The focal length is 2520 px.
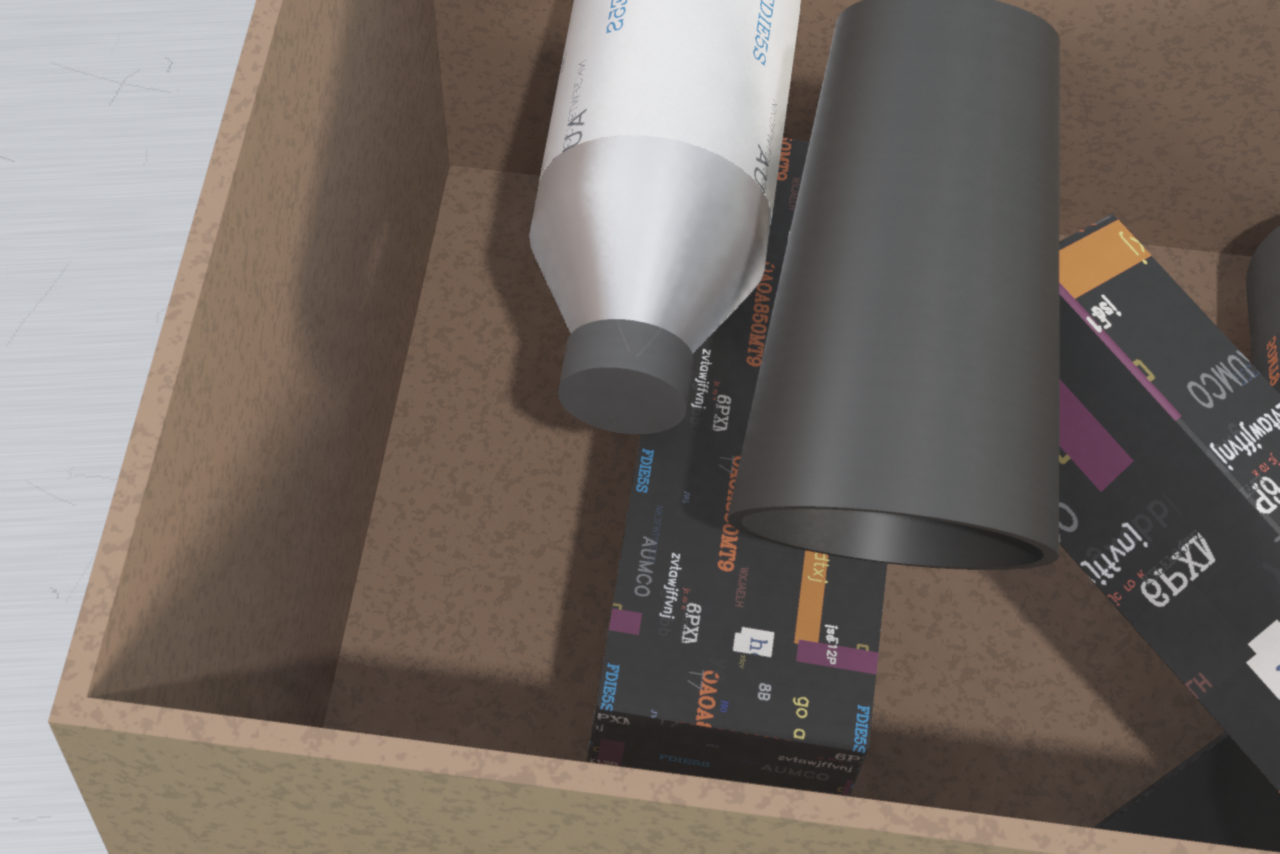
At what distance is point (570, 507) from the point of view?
2.354 ft

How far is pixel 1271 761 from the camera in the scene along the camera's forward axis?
551 millimetres

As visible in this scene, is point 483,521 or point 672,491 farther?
point 483,521

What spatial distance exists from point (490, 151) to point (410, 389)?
84 millimetres

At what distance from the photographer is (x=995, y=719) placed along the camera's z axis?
683 mm

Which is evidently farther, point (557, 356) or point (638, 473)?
point (557, 356)

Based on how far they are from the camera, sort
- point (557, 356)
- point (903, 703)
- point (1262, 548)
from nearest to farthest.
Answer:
point (1262, 548), point (903, 703), point (557, 356)

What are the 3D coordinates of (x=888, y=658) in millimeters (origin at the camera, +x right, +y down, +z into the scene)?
(68, 64, 693)

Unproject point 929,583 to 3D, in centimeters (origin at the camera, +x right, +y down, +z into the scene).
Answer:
(8.1, 4.4, 70.5)

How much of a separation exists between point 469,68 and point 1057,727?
254 millimetres

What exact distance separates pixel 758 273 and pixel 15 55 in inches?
12.61

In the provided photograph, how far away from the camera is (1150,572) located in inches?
21.84

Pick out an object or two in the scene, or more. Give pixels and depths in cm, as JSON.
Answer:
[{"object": "cup", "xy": [919, 301], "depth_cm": 50.1}]

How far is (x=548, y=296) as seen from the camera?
756mm

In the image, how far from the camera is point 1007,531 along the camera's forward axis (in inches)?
19.48

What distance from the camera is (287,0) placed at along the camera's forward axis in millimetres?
536

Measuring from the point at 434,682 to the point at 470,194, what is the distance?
0.166 metres

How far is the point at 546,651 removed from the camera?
69.3cm
